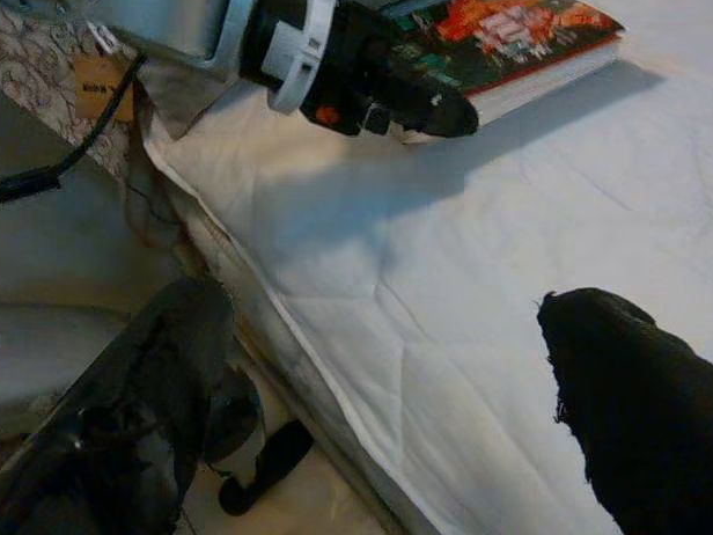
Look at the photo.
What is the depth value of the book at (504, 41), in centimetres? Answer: 36.9 centimetres
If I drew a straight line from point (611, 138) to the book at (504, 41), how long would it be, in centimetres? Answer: 11.6 centimetres
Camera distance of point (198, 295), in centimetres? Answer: 9.2 centimetres
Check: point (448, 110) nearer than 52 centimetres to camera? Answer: yes
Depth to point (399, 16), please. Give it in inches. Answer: 16.3 inches
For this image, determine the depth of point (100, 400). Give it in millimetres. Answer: 61 millimetres
